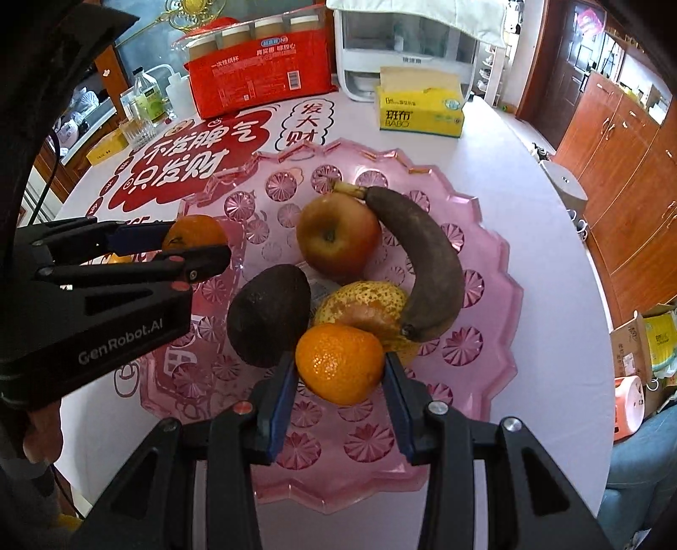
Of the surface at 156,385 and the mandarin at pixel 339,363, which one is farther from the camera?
the surface at 156,385
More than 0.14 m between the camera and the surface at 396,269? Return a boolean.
true
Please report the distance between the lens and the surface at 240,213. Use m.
about 0.214 m
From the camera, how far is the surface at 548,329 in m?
about 0.189 m
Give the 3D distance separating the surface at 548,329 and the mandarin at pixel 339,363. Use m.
about 0.227 m
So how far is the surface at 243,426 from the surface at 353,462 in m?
about 0.083 m
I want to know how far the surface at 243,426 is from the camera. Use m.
about 0.061 m
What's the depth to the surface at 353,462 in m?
about 0.116 m
